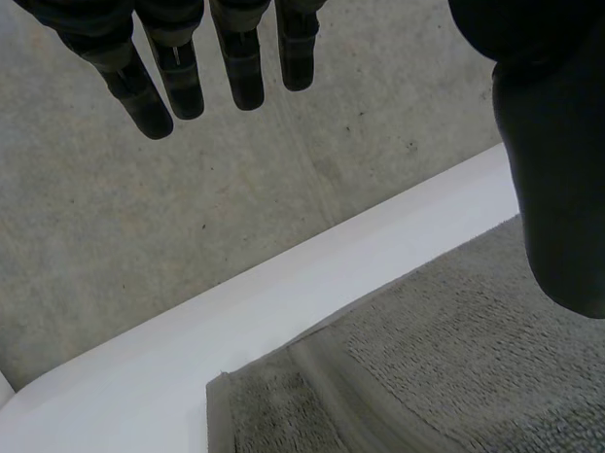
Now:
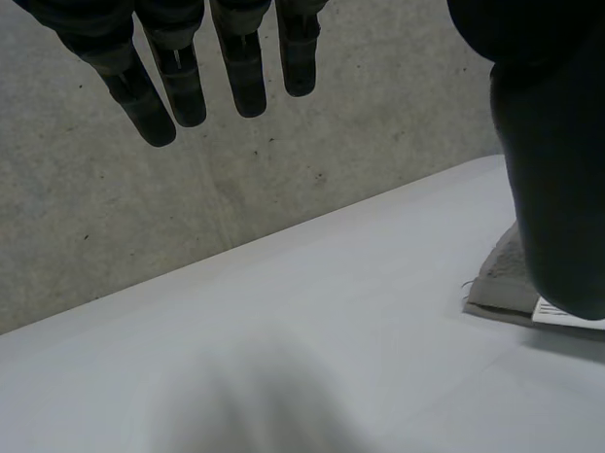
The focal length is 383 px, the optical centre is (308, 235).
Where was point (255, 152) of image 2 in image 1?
[347, 127]
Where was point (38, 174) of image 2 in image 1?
[158, 172]
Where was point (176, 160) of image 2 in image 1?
[275, 145]
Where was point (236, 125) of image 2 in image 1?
[327, 104]
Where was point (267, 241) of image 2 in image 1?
[370, 214]
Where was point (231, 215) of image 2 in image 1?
[330, 192]
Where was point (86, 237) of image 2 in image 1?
[204, 227]
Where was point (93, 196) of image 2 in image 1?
[207, 188]
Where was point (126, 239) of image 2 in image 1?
[239, 225]
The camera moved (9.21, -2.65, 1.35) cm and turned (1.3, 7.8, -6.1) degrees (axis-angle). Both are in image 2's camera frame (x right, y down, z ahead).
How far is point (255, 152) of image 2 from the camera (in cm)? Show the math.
Match in image 1: (347, 127)
Lens distortion: small
Without the rotation = (347, 127) rotated by (-1.3, -7.8, 6.1) degrees = (305, 139)
Shift in x = 305 − 255 = 50 px
Pixels from centre = 305 − 308 = -3 px
Depth = (focal length × move right − pixels from centre × move ahead) / shift = (383 × 9.21 − (-3) × 1.35) / 50 = (3527.43 − (-4.05)) / 50 = 3531.48 / 50 = 70.6 cm
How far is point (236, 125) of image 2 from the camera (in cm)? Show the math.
Match in image 1: (327, 104)
Lens distortion: small
Without the rotation = (327, 104) rotated by (-1.3, -7.8, 6.1) degrees = (288, 114)
Shift in x = 288 − 236 = 52 px
Pixels from centre = 288 − 308 = -20 px
Depth = (focal length × move right − pixels from centre × move ahead) / shift = (383 × 9.21 − (-20) × 1.35) / 52 = (3527.43 − (-27)) / 52 = 3554.43 / 52 = 68.4 cm
